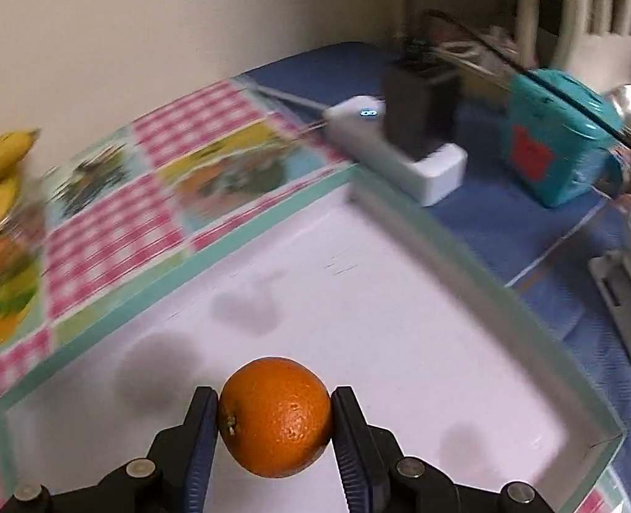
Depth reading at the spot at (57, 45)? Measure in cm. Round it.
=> 29 centimeters
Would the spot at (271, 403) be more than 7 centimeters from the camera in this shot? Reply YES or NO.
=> YES
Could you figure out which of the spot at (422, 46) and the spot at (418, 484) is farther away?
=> the spot at (422, 46)
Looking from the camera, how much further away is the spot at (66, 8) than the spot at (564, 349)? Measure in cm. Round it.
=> 11 centimeters
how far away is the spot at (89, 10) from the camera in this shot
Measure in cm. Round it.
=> 29 centimeters
